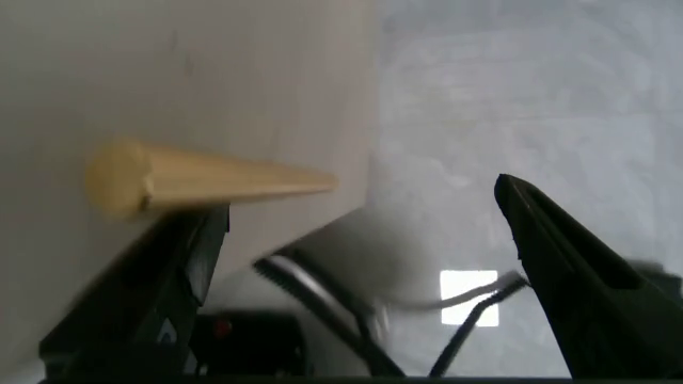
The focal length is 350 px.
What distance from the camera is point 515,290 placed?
0.674 m

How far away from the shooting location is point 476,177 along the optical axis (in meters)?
0.690

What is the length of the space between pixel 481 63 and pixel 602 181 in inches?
12.71

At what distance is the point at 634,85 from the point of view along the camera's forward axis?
655 mm

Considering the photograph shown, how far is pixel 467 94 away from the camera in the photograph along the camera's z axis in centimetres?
69.7

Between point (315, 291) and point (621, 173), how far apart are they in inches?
24.05

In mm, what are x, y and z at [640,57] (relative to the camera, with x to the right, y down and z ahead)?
(570, -253, 656)

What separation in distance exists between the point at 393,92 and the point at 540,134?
0.979 ft

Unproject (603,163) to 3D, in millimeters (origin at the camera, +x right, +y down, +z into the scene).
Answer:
(497, -50, 653)

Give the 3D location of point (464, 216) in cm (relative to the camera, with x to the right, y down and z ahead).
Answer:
(24.8, 5.2, 69.5)

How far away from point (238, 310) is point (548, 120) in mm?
665

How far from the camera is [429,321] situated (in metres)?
0.719

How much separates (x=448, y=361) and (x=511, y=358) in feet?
0.405

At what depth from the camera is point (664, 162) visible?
638 mm

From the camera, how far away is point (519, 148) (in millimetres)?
675

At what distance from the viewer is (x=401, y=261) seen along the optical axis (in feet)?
2.389

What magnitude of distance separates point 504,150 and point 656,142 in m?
0.270

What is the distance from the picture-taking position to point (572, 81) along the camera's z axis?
66.9cm
